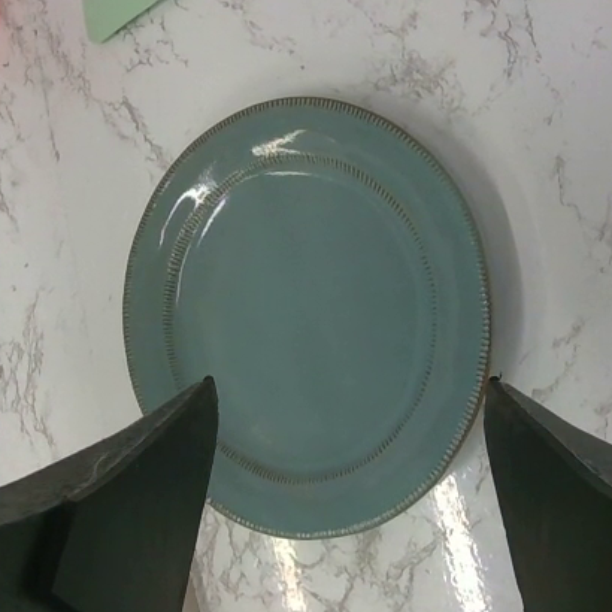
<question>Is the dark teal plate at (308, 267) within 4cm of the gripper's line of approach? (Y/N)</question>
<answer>N</answer>
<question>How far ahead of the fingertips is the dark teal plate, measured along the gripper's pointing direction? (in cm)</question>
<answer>13.0cm</answer>
